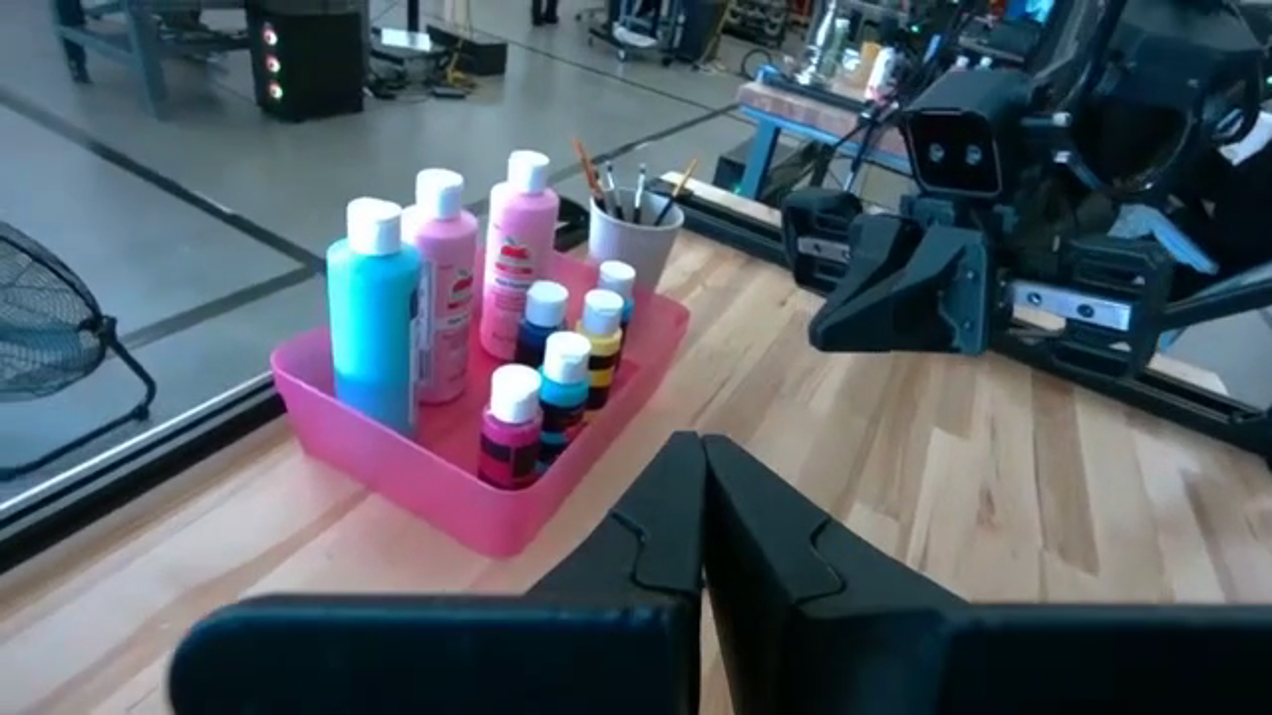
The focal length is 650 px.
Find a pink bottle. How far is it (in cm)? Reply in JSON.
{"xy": [440, 227], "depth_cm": 39.8}
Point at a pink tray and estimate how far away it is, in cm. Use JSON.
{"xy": [422, 469], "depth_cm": 35.3}
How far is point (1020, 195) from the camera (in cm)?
28.9
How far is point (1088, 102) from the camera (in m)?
0.287
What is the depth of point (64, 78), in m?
3.057
